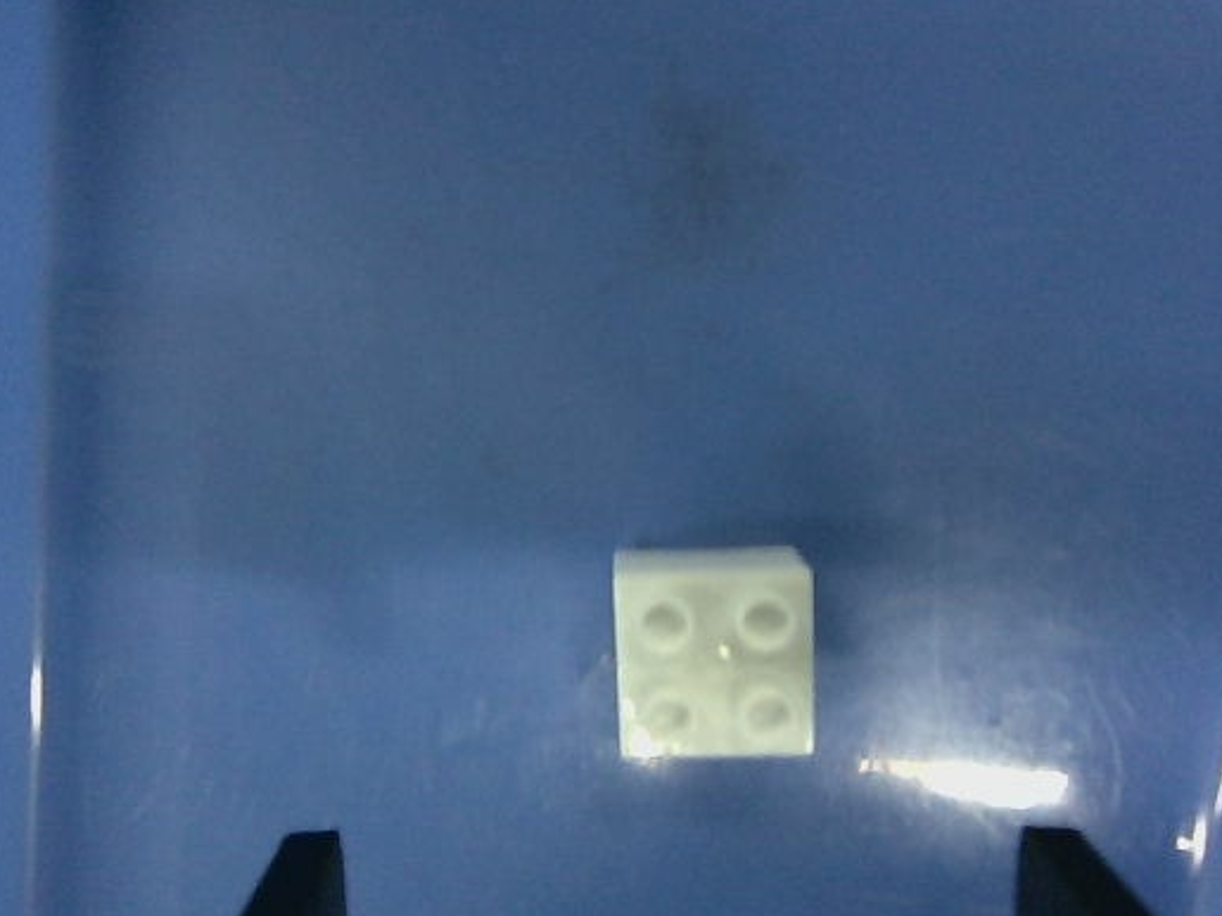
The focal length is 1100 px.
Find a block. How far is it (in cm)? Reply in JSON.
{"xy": [713, 622], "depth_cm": 20.4}
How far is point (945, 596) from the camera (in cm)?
22.5
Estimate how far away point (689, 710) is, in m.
0.203
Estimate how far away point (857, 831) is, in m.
0.233
